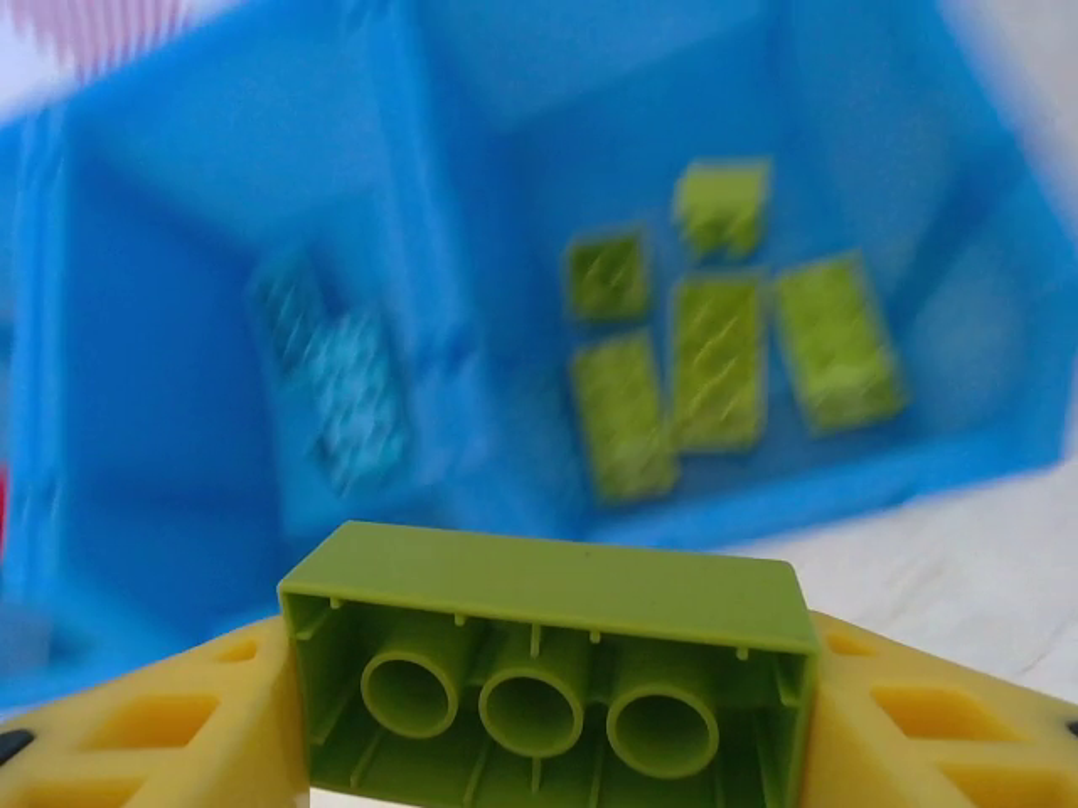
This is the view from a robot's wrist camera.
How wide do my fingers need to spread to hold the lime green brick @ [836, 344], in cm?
3.6 cm.
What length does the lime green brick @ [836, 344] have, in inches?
2.5 in.
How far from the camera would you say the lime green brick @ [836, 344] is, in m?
0.244 m.
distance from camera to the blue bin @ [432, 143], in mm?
204 mm.
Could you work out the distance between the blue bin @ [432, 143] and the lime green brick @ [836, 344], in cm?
16.0 cm.
